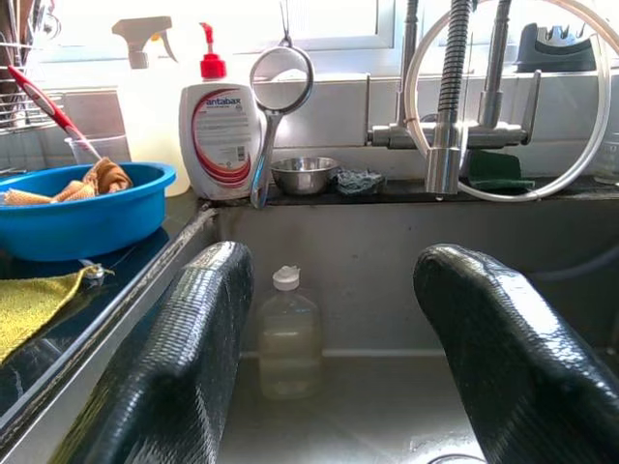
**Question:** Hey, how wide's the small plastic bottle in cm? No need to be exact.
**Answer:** 8 centimetres

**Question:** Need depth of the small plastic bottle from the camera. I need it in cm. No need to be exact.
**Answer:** 46 centimetres

